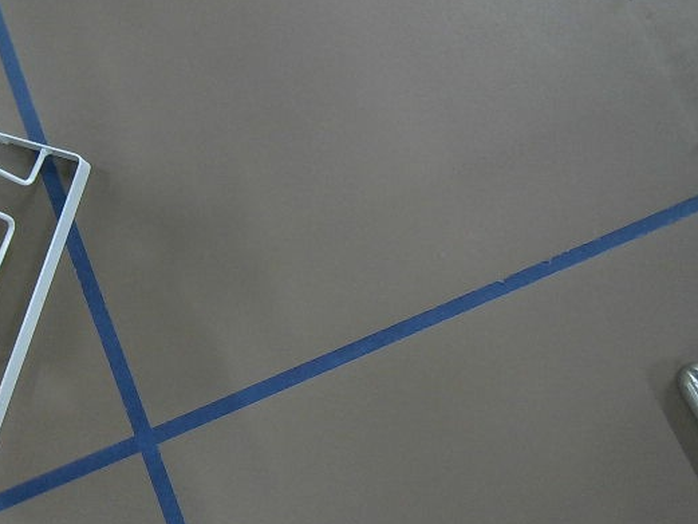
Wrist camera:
Query: What is the depth value of the spot at column 432, row 413? (Unit: millimetres) A rough figure will do. Leave out the unit.
Result: 372
Query: For this image, determine the depth of the spot at column 70, row 51. (Unit: millimetres) A rough figure will do. Leave out the unit.
Result: 413
Query: distance from camera to the spot at column 417, row 468? (Unit: millimetres) A rough figure will do. Leave out the unit.
Result: 366
Query: How far are the spot at column 458, row 125 and the spot at column 591, row 224 from each other? (Unit: millimetres) A rough figure will do. Leave out the unit.
Result: 106
Query: From the camera, how far is the spot at column 458, row 125? (Unit: millimetres) A rough figure will do. Leave out the unit.
Result: 407
Query: Checking: how far is the spot at column 591, row 224 from my camera right now? (Unit: millimetres) A rough figure will do. Leave out the unit.
Result: 396
